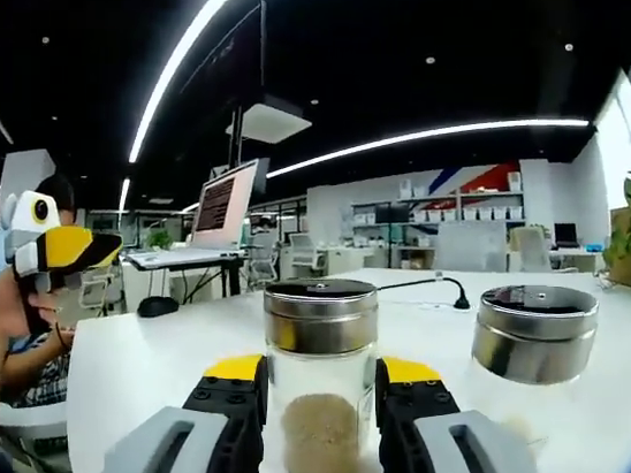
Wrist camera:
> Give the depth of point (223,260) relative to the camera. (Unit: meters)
0.549 meters
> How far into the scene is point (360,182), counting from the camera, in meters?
5.523 meters
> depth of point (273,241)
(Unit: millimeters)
2867 millimeters
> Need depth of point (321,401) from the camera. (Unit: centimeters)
8.5 centimeters
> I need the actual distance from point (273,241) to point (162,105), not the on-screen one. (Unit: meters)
2.454 meters
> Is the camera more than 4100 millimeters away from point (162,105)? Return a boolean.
false
